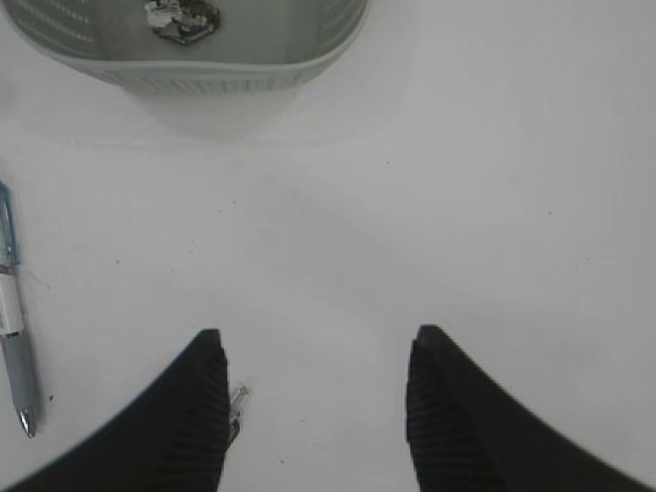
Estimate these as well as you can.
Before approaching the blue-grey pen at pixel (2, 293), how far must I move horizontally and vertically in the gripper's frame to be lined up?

It's 0.159 m to the left and 0.082 m down.

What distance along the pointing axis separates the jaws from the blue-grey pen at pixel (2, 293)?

0.161 m along the approach axis.

